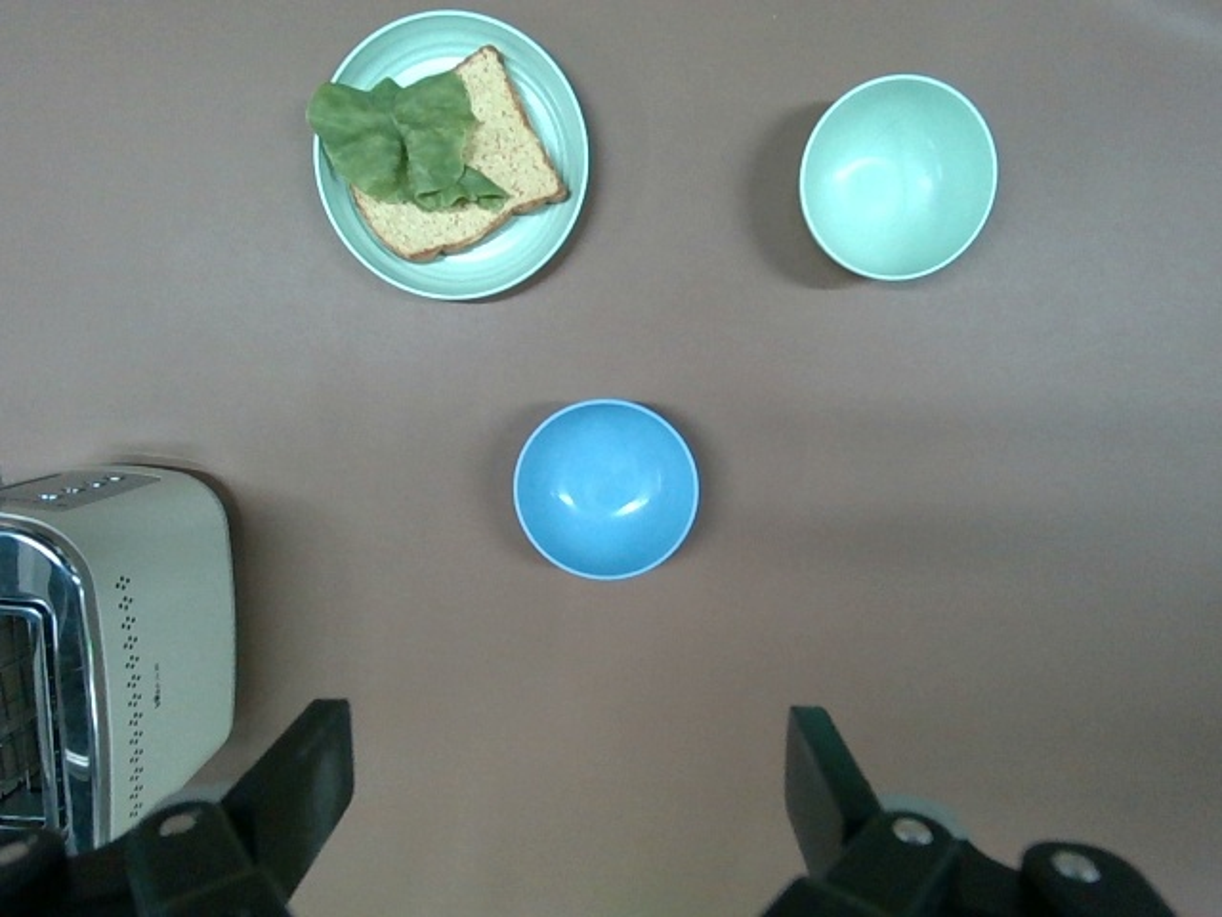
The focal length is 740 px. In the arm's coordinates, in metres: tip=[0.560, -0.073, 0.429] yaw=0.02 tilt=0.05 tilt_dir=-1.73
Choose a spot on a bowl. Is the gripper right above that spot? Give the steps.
Bowl: at (604, 476)
Going straight down, the gripper lands at: (608, 473)
Gap right in the picture ≈ -0.004 m
Gap up in the picture ≈ -0.003 m
Picture right, in the arm's axes = (cos(yaw), sin(yaw)) = (cos(0.02), sin(0.02)) = (1.000, 0.020)
Picture up, in the arm's axes = (-sin(yaw), cos(yaw)) = (-0.020, 1.000)
Move = gap right × picture right + gap up × picture up = -0.004 × (1.000, 0.020) + (-0.003) × (-0.020, 1.000) = (-0.004, -0.003) m
Goal = tip + move = (0.560, -0.073) + (-0.004, -0.003) = (0.556, -0.076) m
Length of the move = √((-0.004)² + (-0.003)²) = 0.005 m
Lined up (within 0.02 m)? 0.005 < 0.02, so yes
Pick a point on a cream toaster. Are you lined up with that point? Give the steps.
Cream toaster: at (117, 554)
Going straight down, the gripper lands at: (608, 473)
Gap right in the picture ≈ -0.308 m
Gap up in the picture ≈ -0.026 m
Picture right, in the arm's axes = (cos(yaw), sin(yaw)) = (cos(0.02), sin(0.02)) = (1.000, 0.020)
Picture up, in the arm's axes = (-sin(yaw), cos(yaw)) = (-0.020, 1.000)
Move = gap right × picture right + gap up × picture up = -0.308 × (1.000, 0.020) + (-0.026) × (-0.020, 1.000) = (-0.307, -0.032) m
Goal = tip + move = (0.560, -0.073) + (-0.307, -0.032) = (0.253, -0.105) m
Length of the move = √((-0.307)² + (-0.032)²) = 0.309 m
Lined up (within 0.02 m)? 0.309 ≥ 0.02, so no
